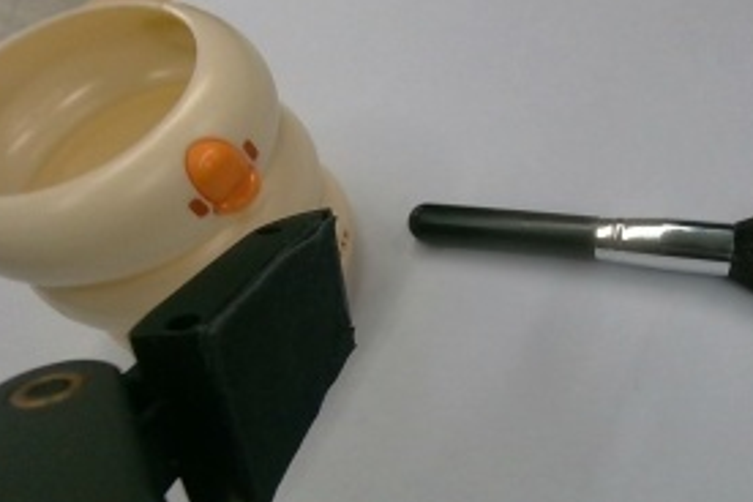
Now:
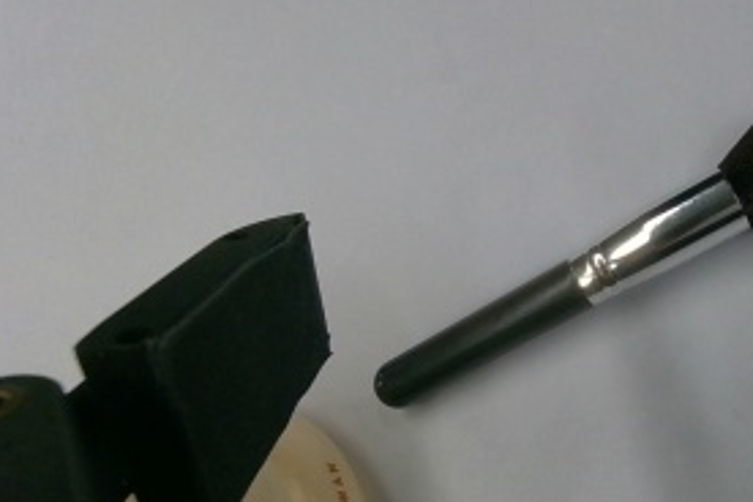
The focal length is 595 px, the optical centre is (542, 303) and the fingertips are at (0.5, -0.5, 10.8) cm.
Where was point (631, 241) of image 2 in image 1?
[647, 229]
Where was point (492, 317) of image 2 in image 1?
[522, 217]
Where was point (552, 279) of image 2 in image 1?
[579, 220]
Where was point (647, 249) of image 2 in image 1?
[655, 243]
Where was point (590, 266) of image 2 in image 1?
[611, 228]
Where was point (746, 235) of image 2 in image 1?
[722, 280]
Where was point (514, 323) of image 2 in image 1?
[536, 230]
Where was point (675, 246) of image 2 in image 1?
[674, 253]
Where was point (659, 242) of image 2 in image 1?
[665, 244]
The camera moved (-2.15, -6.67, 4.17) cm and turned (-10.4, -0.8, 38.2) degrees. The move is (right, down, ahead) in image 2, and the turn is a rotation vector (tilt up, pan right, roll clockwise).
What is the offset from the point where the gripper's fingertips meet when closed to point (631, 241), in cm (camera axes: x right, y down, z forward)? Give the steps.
In image 1: (647, 229)
Lens distortion: small
Without the rotation = (647, 229) rotated by (10.4, 0.8, -38.2) degrees = (553, 68)
Shift in y = 68 - 241 = -173 px
Pixels from centre = 68 - 303 = -235 px
Depth = (focal length · move down - pixels from centre · move ahead) / shift = (595 · (-6.67) - (-235) · 4.17) / (-173) = (-3968.65 - (-979.95)) / (-173) = -2988.7 / (-173) = 17.3 cm
Right of the camera = (x - centre x) · depth / focal length = (631 - 542) · 17.3 / 595 = 2.6 cm
Down from the camera = (y - centre y) · depth / focal length = (241 - 303) · 17.3 / 595 = -1.8 cm
Offset = (right, down, depth) - fingertips = (2.6, -1.8, 17.3) - (0.5, -0.5, 10.8) = (2.1, -1.3, 6.5) cm
If I closed now, would that point be between the fingertips? no
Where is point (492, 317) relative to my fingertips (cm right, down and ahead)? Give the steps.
In image 1: (522, 217)
Lens distortion: small
Without the rotation = (522, 217) rotated by (10.4, 0.8, -38.2) degrees = (443, 141)
Shift in y = 141 - 317 = -176 px
Pixels from centre = 141 - 303 = -162 px
Depth = (focal length · move down - pixels from centre · move ahead) / shift = (595 · (-6.67) - (-162) · 4.17) / (-176) = (-3968.65 - (-675.54)) / (-176) = -3293.11 / (-176) = 18.7 cm
Right of the camera = (x - centre x) · depth / focal length = (492 - 542) · 18.7 / 595 = -1.6 cm
Down from the camera = (y - centre y) · depth / focal length = (317 - 303) · 18.7 / 595 = 0.4 cm
Offset = (right, down, depth) - fingertips = (-1.6, 0.4, 18.7) - (0.5, -0.5, 10.8) = (-2.1, 0.9, 7.9) cm
If I closed now, would that point be between the fingertips? no
